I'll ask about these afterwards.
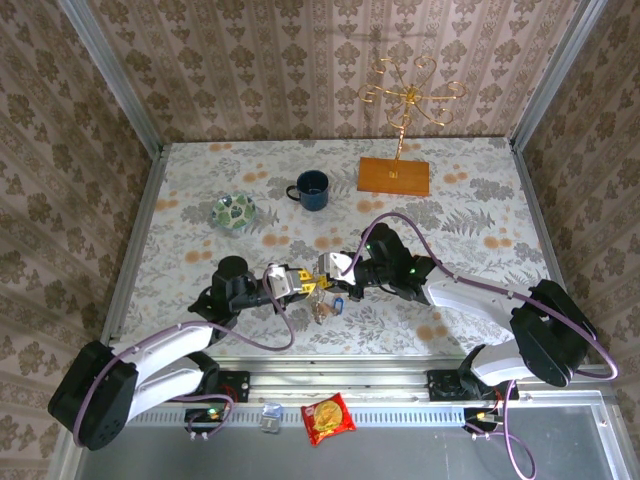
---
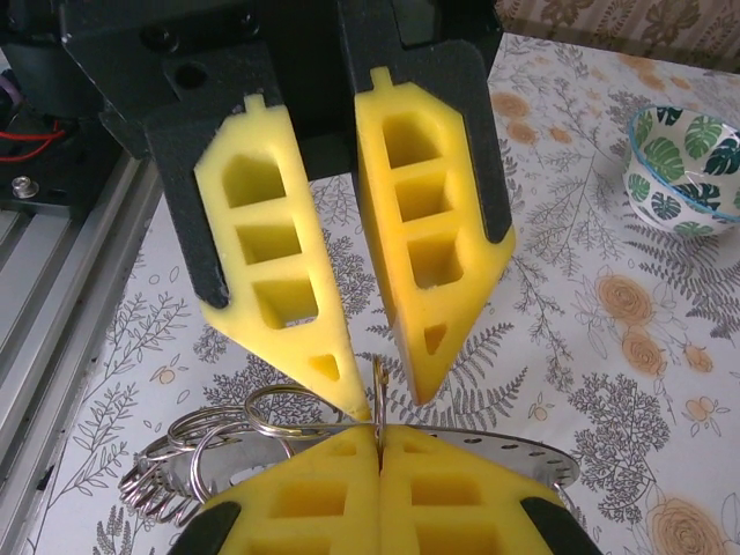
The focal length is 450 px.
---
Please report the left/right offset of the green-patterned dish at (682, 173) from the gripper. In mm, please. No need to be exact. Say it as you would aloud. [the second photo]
Right: two hundred sixty-four millimetres

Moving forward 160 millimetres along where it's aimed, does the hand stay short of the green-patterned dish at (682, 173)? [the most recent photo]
Yes

